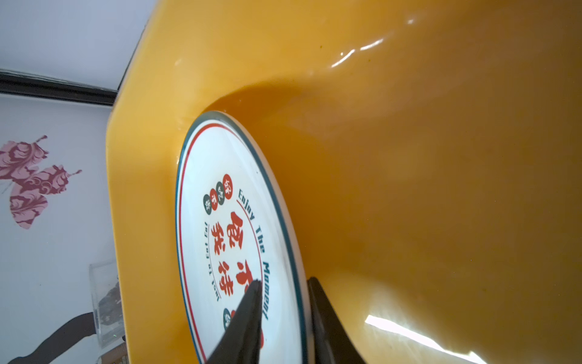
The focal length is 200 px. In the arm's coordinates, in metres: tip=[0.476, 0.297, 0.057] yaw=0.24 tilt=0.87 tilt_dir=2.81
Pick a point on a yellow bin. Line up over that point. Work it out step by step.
Yellow bin: at (409, 109)
Where the gripper would land: (321, 264)
Offset right in the image: about 0.043 m
Offset up in the image: about 0.075 m
Image right, in the arm's axes = (cos(yaw), sin(yaw)) = (cos(0.24), sin(0.24)) = (0.971, 0.238)
Image up, in the arm's axes = (-sin(yaw), cos(yaw)) = (-0.238, 0.971)
Move = offset right * image right + offset up * image up = 0.043 * (0.971, 0.238) + 0.075 * (-0.238, 0.971) = (0.024, 0.083) m
New position = tip + move = (0.476, 0.297) + (0.024, 0.083) = (0.500, 0.380) m
Distance to move = sqrt(0.024^2 + 0.083^2) = 0.086 m
Lined up before the move (within 0.02 m)? 0.086 >= 0.02, so no
